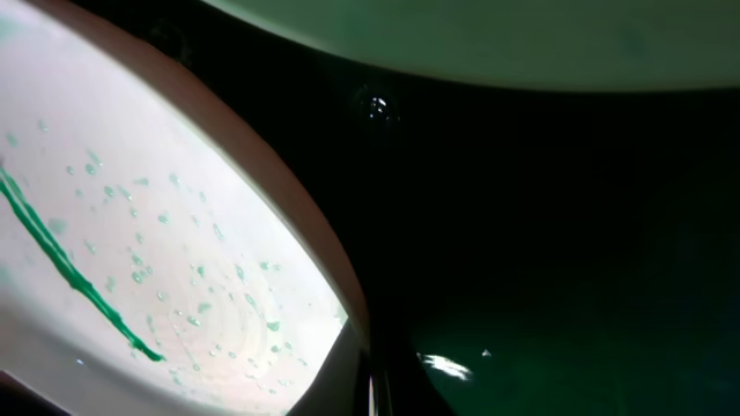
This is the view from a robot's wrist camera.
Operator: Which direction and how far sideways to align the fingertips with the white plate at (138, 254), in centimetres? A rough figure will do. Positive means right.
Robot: -7
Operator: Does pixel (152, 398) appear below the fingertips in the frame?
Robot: yes
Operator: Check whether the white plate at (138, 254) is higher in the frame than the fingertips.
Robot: yes
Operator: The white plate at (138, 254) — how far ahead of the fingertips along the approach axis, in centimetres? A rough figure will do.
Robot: 3
